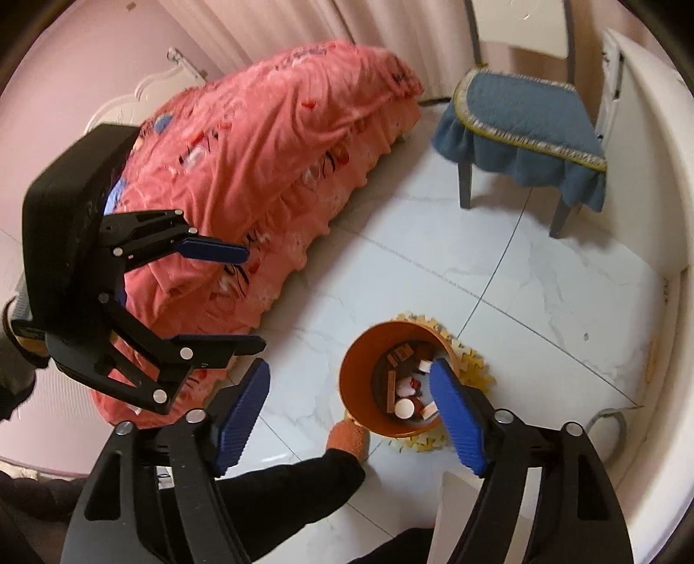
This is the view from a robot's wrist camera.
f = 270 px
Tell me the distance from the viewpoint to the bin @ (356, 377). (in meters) Around 0.566 m.
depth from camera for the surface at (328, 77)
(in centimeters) Around 64.6 cm.
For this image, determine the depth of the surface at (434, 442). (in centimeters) Around 61.1 cm.
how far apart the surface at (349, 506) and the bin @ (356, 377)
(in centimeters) Around 49.6 cm.
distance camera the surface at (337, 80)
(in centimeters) Around 65.0 cm.
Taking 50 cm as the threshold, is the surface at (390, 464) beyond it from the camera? Yes.
